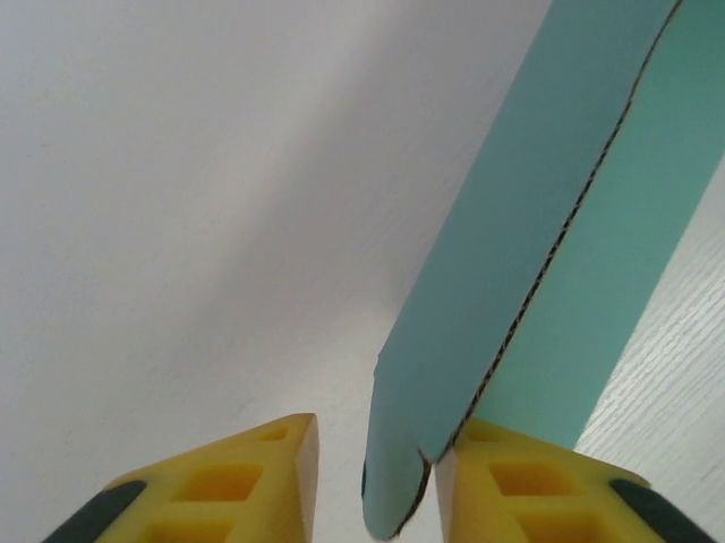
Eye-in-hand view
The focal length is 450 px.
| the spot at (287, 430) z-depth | 8.2 centimetres. |
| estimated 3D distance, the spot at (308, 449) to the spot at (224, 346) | 15.0 centimetres. |
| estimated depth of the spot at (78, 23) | 23.7 centimetres. |
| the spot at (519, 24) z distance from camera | 20.3 centimetres. |
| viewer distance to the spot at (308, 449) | 8.4 centimetres. |
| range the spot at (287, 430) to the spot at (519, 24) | 20.7 centimetres. |
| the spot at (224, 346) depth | 22.3 centimetres. |
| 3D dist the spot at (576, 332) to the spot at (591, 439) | 4.9 centimetres. |
